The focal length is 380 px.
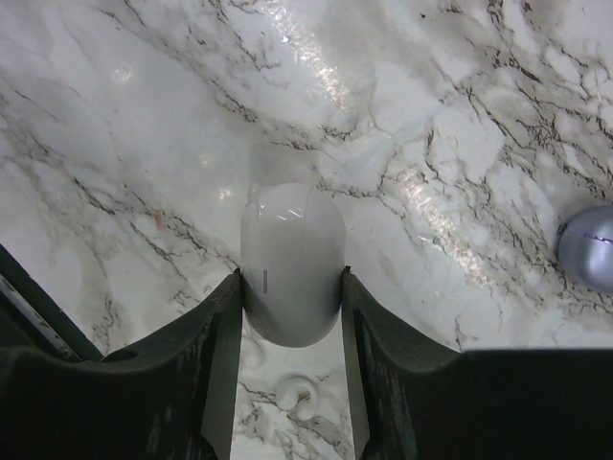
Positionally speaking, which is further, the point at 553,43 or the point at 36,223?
the point at 36,223

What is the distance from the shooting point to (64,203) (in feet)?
0.726

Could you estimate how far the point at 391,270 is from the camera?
22.1 centimetres

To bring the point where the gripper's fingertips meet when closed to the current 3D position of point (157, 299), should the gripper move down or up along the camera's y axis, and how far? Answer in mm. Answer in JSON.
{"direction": "down", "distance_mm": 22}

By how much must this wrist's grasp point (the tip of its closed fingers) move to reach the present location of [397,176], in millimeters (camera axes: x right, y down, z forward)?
(55, -50, 59)

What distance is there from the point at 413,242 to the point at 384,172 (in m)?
0.044

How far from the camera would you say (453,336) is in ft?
0.748

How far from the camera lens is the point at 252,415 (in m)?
0.247

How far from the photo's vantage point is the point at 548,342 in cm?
22.6

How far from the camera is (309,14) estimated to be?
19.2 cm

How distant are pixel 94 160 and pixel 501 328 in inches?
10.22

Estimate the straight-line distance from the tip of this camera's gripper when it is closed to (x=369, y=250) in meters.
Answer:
0.081

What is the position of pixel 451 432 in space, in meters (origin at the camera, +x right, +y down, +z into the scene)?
(0.015, 0.021, 0.038)

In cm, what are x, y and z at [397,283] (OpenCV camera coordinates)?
(5.2, 3.0, 22.2)

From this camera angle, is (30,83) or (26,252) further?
(26,252)

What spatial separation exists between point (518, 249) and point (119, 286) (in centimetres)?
23.9

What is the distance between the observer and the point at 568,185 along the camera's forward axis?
0.205m

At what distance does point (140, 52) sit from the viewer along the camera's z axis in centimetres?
20.0

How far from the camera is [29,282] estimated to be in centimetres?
23.5

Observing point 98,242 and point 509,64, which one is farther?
point 98,242

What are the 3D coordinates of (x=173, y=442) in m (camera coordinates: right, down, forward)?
(-0.024, 0.038, 0.067)

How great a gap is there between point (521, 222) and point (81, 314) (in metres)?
0.272

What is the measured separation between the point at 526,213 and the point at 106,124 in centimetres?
24.1

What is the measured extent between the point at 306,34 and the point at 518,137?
0.125 metres

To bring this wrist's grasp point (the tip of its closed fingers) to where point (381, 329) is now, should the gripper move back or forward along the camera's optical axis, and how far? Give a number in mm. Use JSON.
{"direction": "back", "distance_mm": 61}
